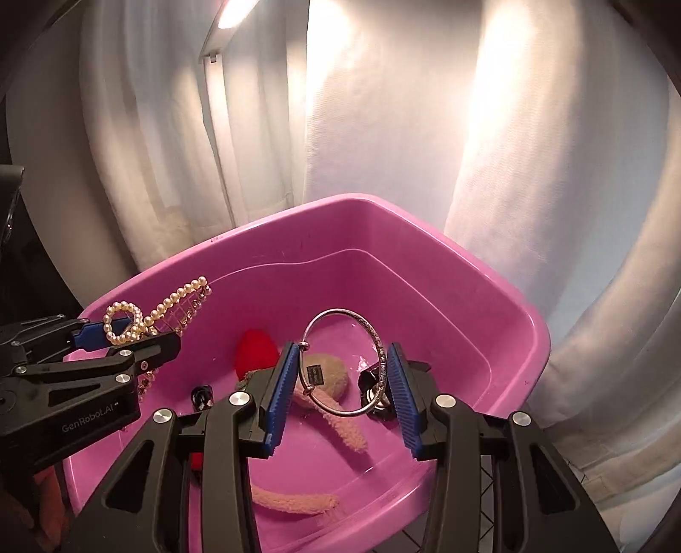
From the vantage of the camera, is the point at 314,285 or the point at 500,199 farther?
the point at 314,285

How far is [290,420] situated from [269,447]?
245 millimetres

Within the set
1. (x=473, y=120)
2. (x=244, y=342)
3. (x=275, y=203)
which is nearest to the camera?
(x=473, y=120)

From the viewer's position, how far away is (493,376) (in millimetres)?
182

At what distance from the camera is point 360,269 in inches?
12.39

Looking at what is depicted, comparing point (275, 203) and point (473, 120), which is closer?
point (473, 120)

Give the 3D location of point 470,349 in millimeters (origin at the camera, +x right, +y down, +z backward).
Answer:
(116, 54, -214)

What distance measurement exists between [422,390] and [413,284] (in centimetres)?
18.2

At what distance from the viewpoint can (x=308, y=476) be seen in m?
0.234

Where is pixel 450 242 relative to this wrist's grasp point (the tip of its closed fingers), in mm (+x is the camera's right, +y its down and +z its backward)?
(92, -78, -80)

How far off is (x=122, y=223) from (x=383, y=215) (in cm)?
44.6

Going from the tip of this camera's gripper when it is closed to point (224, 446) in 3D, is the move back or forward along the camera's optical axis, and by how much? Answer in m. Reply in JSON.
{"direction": "back", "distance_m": 0.074}

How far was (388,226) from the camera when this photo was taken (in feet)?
0.839

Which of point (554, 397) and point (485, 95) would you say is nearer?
point (485, 95)

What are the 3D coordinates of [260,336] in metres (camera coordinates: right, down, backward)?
(-0.096, 0.054, -0.296)

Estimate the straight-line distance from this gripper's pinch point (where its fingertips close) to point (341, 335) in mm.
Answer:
237

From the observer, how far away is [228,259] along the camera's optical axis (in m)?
0.234

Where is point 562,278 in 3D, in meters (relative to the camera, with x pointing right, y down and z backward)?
(0.172, -0.009, -0.151)

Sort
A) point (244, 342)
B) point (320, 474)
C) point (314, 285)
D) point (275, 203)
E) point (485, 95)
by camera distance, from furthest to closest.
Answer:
point (275, 203), point (314, 285), point (244, 342), point (320, 474), point (485, 95)

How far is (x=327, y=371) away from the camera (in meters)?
0.281

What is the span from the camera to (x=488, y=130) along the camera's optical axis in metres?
0.149

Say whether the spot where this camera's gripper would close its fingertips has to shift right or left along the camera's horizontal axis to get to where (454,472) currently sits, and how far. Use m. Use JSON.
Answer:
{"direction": "right", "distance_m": 0.026}

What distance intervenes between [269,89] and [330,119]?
0.267 metres

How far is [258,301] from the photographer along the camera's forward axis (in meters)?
0.282

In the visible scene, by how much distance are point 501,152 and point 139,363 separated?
25.9 cm

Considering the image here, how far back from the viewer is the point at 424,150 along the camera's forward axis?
0.264 metres

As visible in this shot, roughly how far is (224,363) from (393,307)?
21.9 cm
